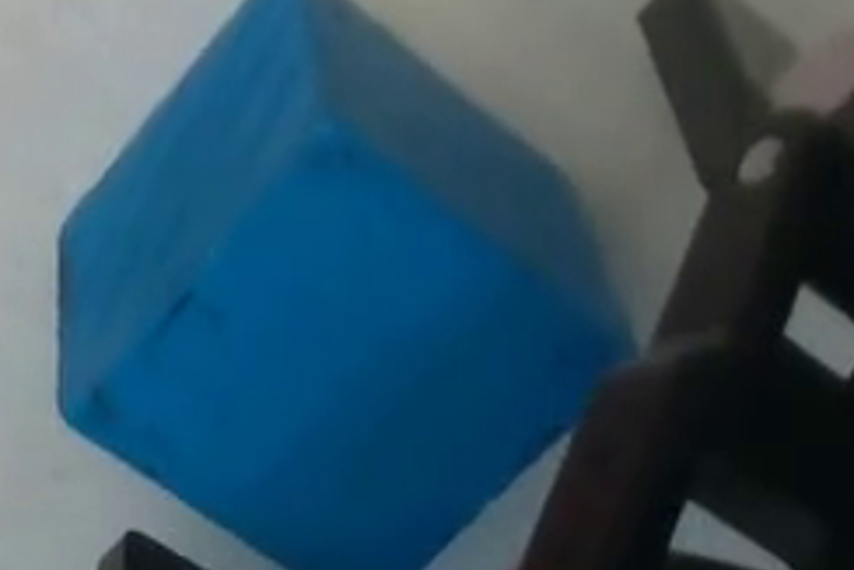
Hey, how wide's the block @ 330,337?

Around 66 millimeters

